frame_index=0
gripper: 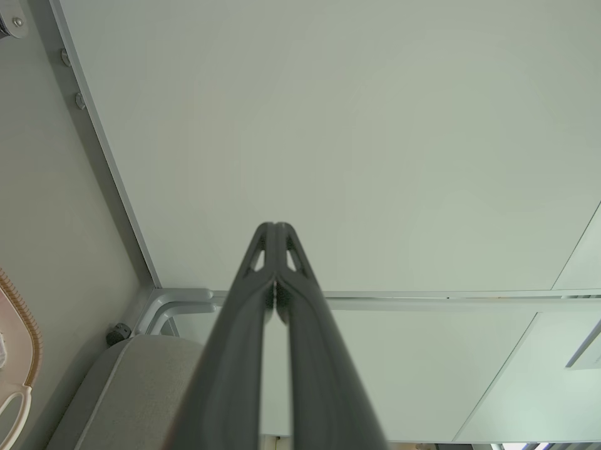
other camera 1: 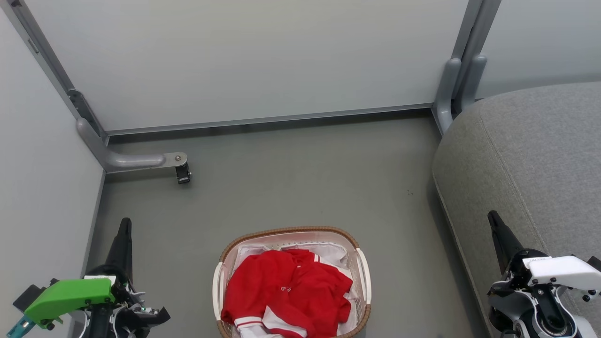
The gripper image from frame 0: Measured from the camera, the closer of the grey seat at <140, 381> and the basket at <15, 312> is the basket.
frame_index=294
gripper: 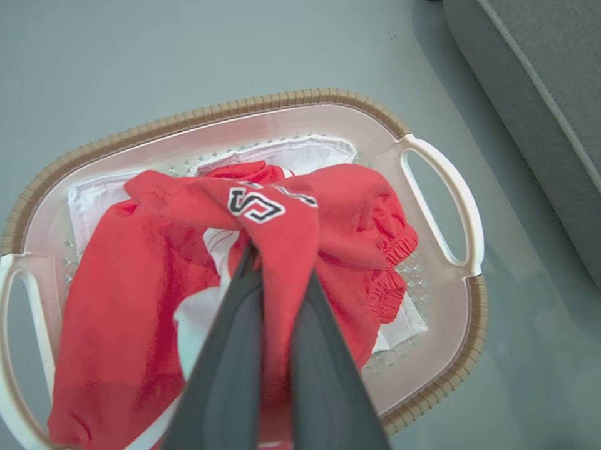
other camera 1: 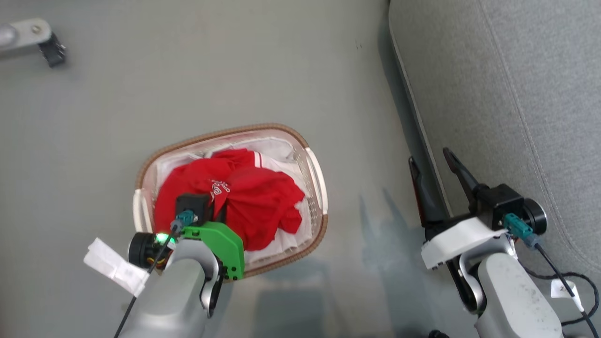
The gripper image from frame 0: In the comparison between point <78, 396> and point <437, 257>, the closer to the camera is point <78, 396>.
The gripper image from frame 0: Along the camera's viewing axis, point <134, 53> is 53.7 cm out.
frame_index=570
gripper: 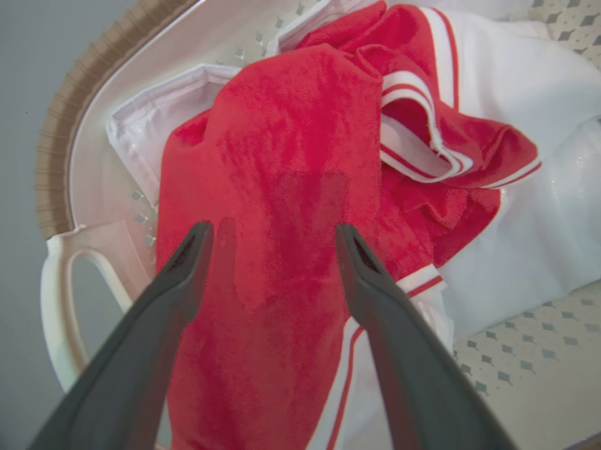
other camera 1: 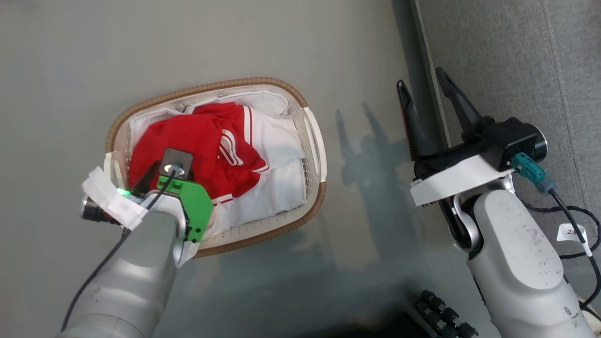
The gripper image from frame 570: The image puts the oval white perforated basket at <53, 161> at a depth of 11.4 cm.
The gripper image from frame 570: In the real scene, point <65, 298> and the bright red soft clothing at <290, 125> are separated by 12.1 cm, point to point.
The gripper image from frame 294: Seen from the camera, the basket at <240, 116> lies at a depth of 22.7 cm.
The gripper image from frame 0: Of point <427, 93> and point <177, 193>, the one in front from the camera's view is point <427, 93>.
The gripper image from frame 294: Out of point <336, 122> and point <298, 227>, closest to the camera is point <298, 227>.
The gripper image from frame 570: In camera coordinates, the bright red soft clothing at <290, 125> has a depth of 14.4 cm.
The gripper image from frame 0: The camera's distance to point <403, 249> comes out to 82.7 cm.
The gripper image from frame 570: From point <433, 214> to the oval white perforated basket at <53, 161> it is 19.7 cm.
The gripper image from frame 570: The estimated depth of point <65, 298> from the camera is 11.1 cm.
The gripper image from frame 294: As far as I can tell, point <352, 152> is 28.3 cm from the camera.
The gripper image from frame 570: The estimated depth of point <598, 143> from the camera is 18.4 cm.
